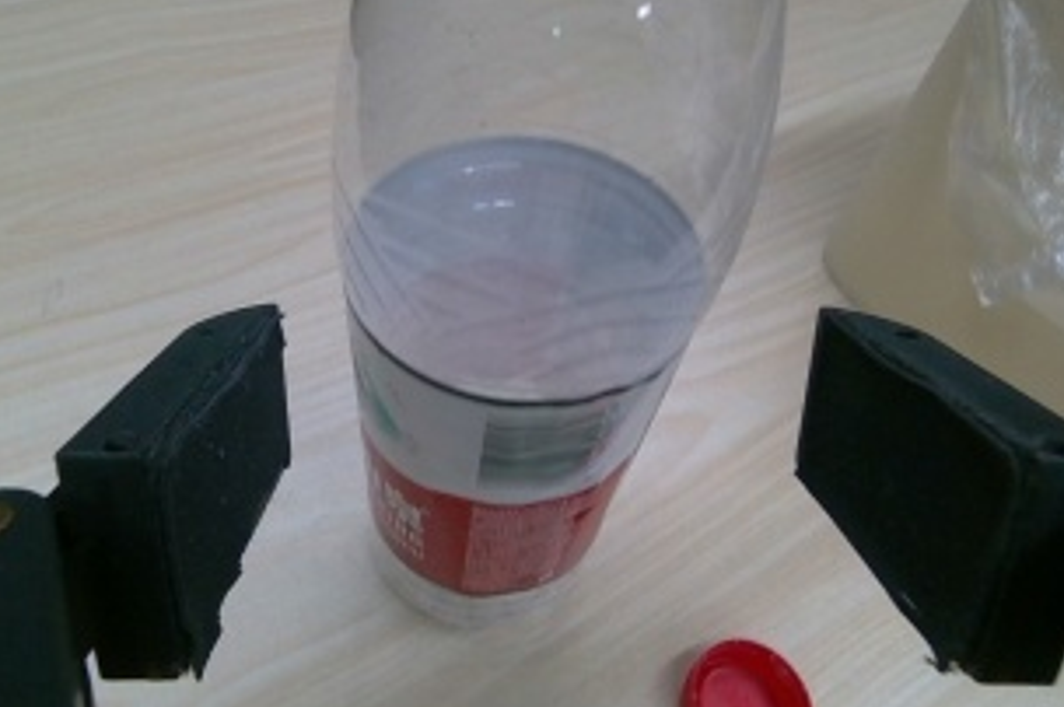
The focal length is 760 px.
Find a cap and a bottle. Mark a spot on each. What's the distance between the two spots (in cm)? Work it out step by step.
Cap: pixel (747, 691), depth ≈ 20.9 cm
Bottle: pixel (537, 267), depth ≈ 10.6 cm
Difference across the image ≈ 12.8 cm
Depth difference = 20.9 - 10.6 = 10.3 cm
Total distance = √(difference across the image² + depth difference²) = √(12.8² + 10.3²) = 16.4 cm
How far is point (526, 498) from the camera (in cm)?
14.4
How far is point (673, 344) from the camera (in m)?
0.12
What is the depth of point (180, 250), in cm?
29.0
